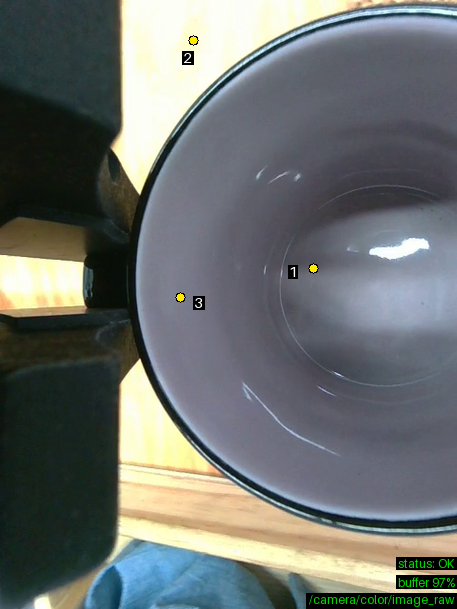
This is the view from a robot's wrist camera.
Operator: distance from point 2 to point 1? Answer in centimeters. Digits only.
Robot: 16.9
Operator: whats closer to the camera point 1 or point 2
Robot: point 1
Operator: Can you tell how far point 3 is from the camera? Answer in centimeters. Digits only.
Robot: 9.9
